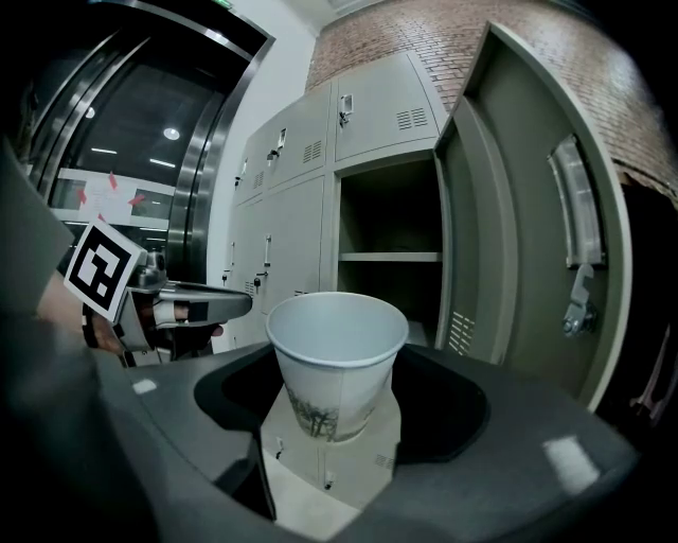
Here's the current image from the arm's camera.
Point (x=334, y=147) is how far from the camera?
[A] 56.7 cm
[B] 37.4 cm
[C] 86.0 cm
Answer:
B
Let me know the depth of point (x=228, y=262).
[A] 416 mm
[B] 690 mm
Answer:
B
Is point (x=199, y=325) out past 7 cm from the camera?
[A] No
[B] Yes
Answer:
B
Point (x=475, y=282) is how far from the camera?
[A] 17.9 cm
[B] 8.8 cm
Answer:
A
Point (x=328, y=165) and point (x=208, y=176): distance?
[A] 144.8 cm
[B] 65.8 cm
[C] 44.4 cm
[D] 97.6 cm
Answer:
B
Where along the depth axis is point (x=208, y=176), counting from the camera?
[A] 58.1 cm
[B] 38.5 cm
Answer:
A
